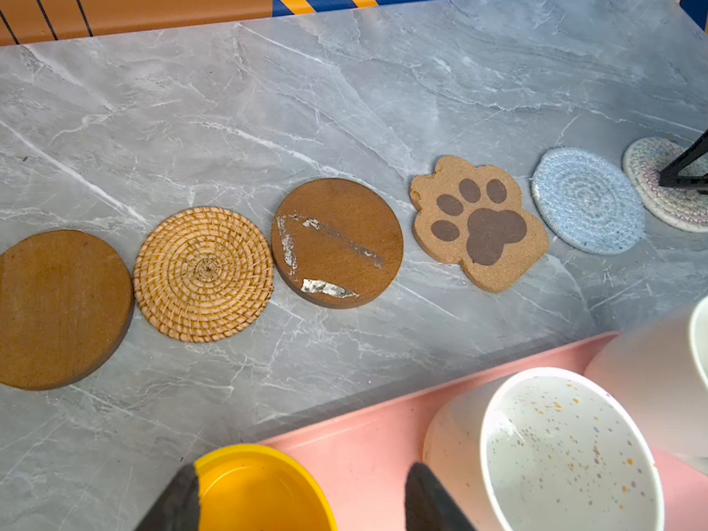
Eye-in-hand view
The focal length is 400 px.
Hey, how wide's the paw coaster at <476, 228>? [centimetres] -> 11.2 cm
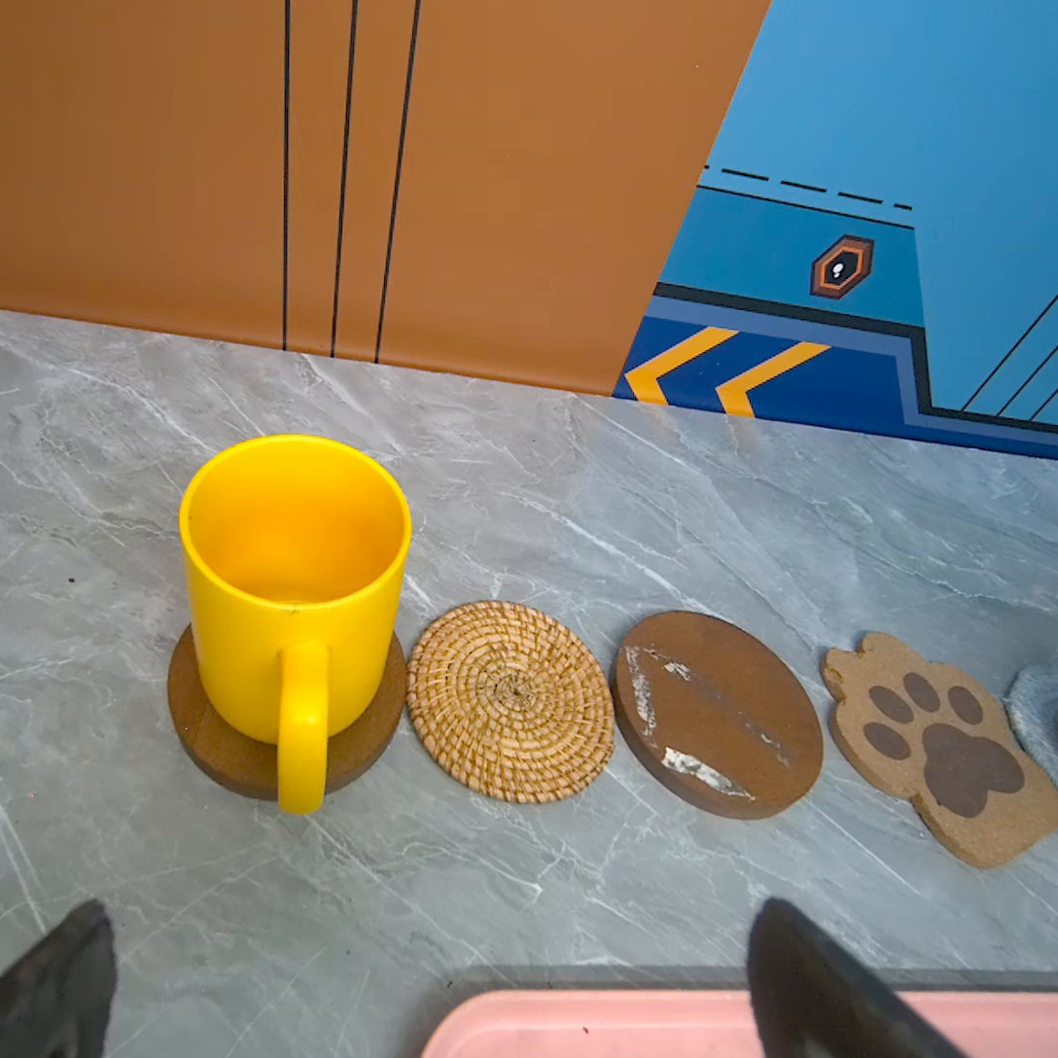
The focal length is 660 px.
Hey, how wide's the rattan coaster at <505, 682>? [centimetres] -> 10.4 cm
